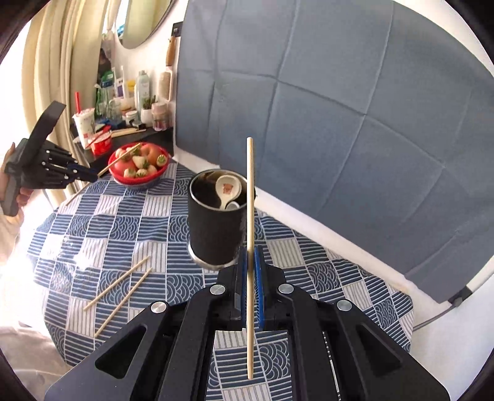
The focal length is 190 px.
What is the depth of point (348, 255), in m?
0.43
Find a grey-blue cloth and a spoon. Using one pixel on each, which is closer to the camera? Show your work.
Grey-blue cloth: at (366, 110), depth: about 28.7 cm
Spoon: at (228, 187), depth: about 33.9 cm
Depths: 28.7 < 33.9
Closer: grey-blue cloth
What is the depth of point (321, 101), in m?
0.33
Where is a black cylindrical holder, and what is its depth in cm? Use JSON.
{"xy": [216, 231], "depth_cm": 28.5}
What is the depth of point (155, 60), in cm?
51.4
